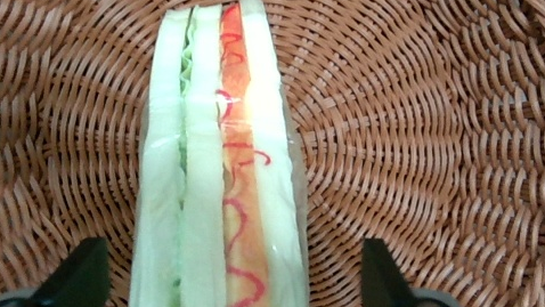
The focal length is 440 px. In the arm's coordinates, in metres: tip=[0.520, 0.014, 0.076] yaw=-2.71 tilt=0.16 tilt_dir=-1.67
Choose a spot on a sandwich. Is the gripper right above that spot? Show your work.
Sandwich: pixel (221, 191)
Spot straight below the gripper: (238, 246)
Offset right in the image ≈ -0.005 m
Offset up in the image ≈ 0.027 m
Image right, in the arm's axes = (cos(yaw), sin(yaw)) = (cos(-2.71), sin(-2.71)) = (-0.908, -0.418)
Image up, in the arm's axes = (-sin(yaw), cos(yaw)) = (0.418, -0.908)
Move = offset right * image right + offset up * image up = -0.005 * (-0.908, -0.418) + 0.027 * (0.418, -0.908) = (0.016, -0.022) m
Target = tip + move = (0.520, 0.014) + (0.016, -0.022) = (0.536, -0.008) m
Distance to move = sqrt(0.016^2 + (-0.022)^2) = 0.027 m
Lined up (within 0.02 m)? 0.027 >= 0.02, so no
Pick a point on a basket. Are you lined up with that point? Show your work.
Basket: pixel (450, 54)
Spot straight below the gripper: (238, 246)
Offset right in the image ≈ 0.113 m
Offset up in the image ≈ 0.077 m
Image right, in the arm's axes = (cos(yaw), sin(yaw)) = (cos(-2.71), sin(-2.71)) = (-0.908, -0.418)
Image up, in the arm's axes = (-sin(yaw), cos(yaw)) = (0.418, -0.908)
Move = offset right * image right + offset up * image up = 0.113 * (-0.908, -0.418) + 0.077 * (0.418, -0.908) = (-0.070, -0.117) m
Target = tip + move = (0.520, 0.014) + (-0.070, -0.117) = (0.450, -0.103) m
Distance to move = sqrt((-0.070)^2 + (-0.117)^2) = 0.136 m
Lined up (within 0.02 m)? 0.136 >= 0.02, so no
